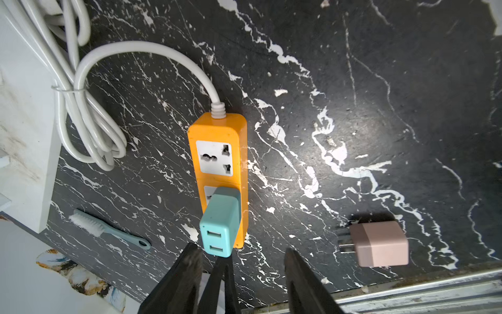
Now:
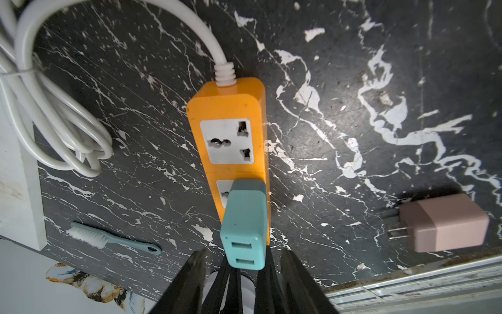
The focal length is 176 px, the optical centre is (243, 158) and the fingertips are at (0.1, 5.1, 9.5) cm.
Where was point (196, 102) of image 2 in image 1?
[194, 127]
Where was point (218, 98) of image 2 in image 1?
[210, 127]
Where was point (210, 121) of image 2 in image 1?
[203, 141]
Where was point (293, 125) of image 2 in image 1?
[266, 151]
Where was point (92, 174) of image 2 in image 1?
[108, 169]
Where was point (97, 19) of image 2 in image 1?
[133, 60]
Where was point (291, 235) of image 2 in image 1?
[265, 243]
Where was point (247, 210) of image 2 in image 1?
[222, 208]
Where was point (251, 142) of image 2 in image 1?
[231, 160]
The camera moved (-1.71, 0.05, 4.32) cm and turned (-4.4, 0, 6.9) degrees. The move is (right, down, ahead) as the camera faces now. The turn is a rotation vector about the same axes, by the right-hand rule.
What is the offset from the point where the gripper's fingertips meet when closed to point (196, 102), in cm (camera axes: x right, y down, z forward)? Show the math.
Same point in image 1: (194, 127)
Lens distortion: small
With the camera's turn undone = (194, 127) rotated by (4.4, 0, -6.9) degrees = (189, 119)
Shift in y = 119 - 102 = 17 px
Pixels from centre = 119 - 158 = -39 px
Depth = (focal length * move down - pixels from centre * move ahead) / shift = (176 * 0.05 - (-39) * 4.32) / 17 = (8.8 - (-168.48)) / 17 = 177.28 / 17 = 10.4 cm
Right of the camera ~ -2.8 cm
Down from the camera ~ -3.1 cm
From the fingertips = (right, down, depth) - fingertips = (-2.8, -3.1, 10.4) - (0.1, 5.1, 9.5) = (-2.9, -8.2, 0.9) cm
Between the fingers? no
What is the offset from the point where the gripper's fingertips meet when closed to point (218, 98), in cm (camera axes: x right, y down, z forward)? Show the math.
Same point in image 1: (210, 127)
Lens distortion: small
With the camera's turn undone = (210, 127) rotated by (4.4, 0, -6.9) degrees = (205, 117)
Shift in y = 117 - 98 = 19 px
Pixels from centre = 117 - 158 = -41 px
Depth = (focal length * move down - pixels from centre * move ahead) / shift = (176 * 0.05 - (-41) * 4.32) / 19 = (8.8 - (-177.12)) / 19 = 185.92 / 19 = 9.8 cm
Right of the camera ~ -1.4 cm
Down from the camera ~ -3.1 cm
From the fingertips = (right, down, depth) - fingertips = (-1.4, -3.1, 9.8) - (0.1, 5.1, 9.5) = (-1.5, -8.2, 0.3) cm
Between the fingers? no
